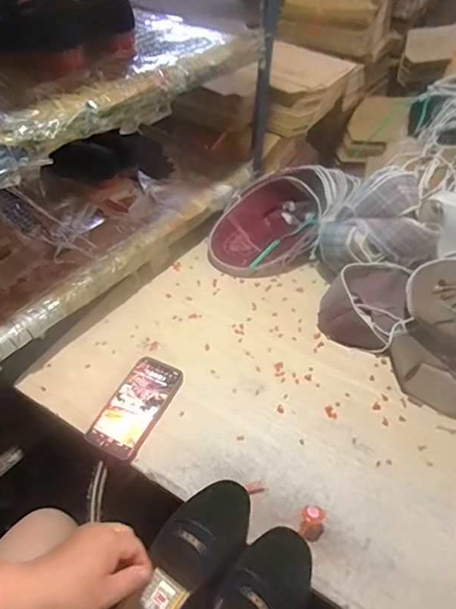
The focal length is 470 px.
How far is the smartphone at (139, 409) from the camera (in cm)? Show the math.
Opposite edges: (164, 363), (105, 452)
True span parallel to the image plane: about 15.9 cm
Span in the image = sqrt((164 - 105)^2 + (452 - 363)^2) = 107 px
Depth = focal length * true span / span in the image = 470 * 15.9 / 107 = 69.8 cm
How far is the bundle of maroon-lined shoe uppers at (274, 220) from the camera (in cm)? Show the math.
Opposite edges: (316, 164), (237, 277)
True span parallel to the image plane: about 27.1 cm
Span in the image = sqrt((316 - 237)^2 + (277 - 164)^2) = 138 px
Depth = focal length * true span / span in the image = 470 * 27.1 / 138 = 92.3 cm
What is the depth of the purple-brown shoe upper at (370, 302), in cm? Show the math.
Opposite edges: (317, 315), (406, 315)
True span parallel to the image plane: about 15.0 cm
Span in the image = 406 - 317 = 89 px
Depth = focal length * true span / span in the image = 470 * 15.0 / 89 = 79.2 cm
